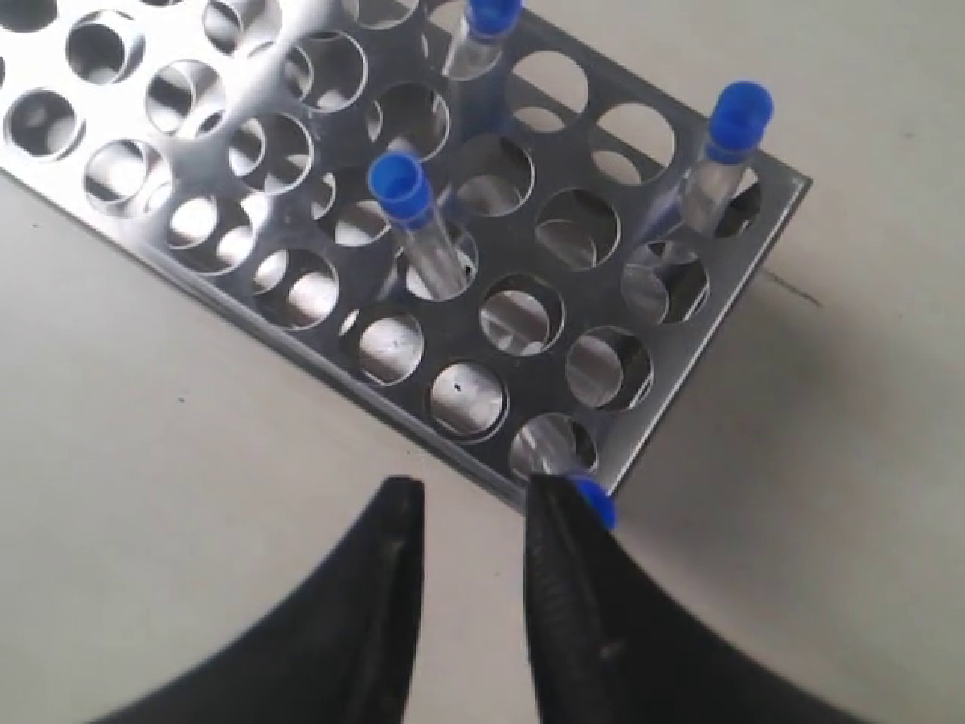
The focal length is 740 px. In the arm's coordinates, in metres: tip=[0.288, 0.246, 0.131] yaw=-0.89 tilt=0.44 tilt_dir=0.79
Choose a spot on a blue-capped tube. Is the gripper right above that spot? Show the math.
Blue-capped tube: pixel (400, 187)
Where the gripper would land: (486, 481)
Offset right in the picture ≈ -0.019 m
Offset up in the picture ≈ 0.064 m
Picture right, in the arm's axes = (cos(yaw), sin(yaw)) = (cos(-0.89), sin(-0.89)) = (0.629, -0.777)
Picture up, in the arm's axes = (-sin(yaw), cos(yaw)) = (0.777, 0.629)
Move = offset right * picture right + offset up * picture up = -0.019 * (0.629, -0.777) + 0.064 * (0.777, 0.629) = (0.038, 0.055) m
Goal = tip + move = (0.288, 0.246) + (0.038, 0.055) = (0.326, 0.301) m
Length of the move = sqrt(0.038^2 + 0.055^2) = 0.067 m
Lined up (within 0.02 m)? 0.067 >= 0.02, so no
